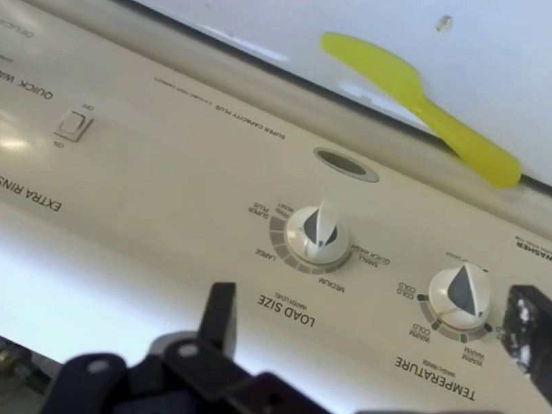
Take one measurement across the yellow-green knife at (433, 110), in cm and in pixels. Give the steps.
True span ≈ 16.7 cm
Endpoints: (337, 33), (519, 180)
Span in the image = sqrt((519 - 337)^2 + (180 - 33)^2) = 234 px
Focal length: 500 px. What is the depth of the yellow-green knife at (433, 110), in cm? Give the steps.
Distance from the camera = focal length * true span / span in the image = 500 * 16.7 / 234 = 35.7 cm
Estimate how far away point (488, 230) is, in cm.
34.4
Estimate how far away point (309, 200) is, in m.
0.322
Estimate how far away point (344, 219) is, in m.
0.321
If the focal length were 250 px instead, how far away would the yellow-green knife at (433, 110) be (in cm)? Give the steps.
Distance from the camera = focal length * true span / span in the image = 250 * 16.7 / 234 = 17.8 cm
